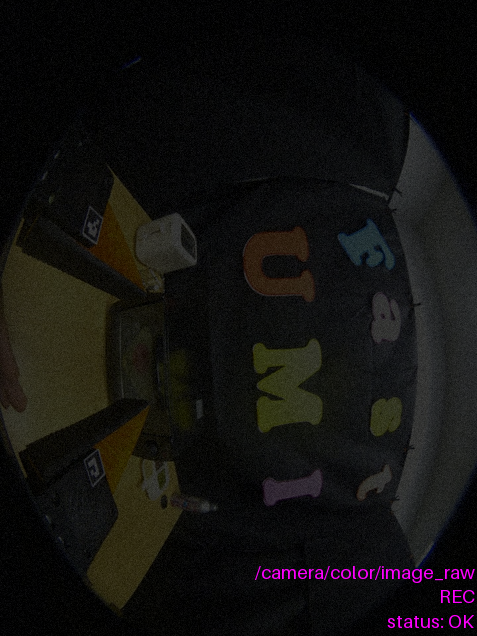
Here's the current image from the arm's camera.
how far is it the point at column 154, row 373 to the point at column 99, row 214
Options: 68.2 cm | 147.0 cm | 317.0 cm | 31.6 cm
31.6 cm
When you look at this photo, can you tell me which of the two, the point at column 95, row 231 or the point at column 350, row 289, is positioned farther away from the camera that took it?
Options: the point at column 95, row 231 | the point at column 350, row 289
the point at column 350, row 289
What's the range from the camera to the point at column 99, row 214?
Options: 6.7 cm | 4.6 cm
6.7 cm
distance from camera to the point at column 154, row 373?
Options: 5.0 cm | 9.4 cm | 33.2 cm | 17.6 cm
33.2 cm
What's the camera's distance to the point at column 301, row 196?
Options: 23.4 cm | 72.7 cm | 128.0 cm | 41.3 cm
72.7 cm
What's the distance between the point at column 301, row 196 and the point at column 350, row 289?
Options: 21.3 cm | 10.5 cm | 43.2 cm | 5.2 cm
43.2 cm
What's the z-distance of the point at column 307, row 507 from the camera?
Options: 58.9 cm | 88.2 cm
58.9 cm
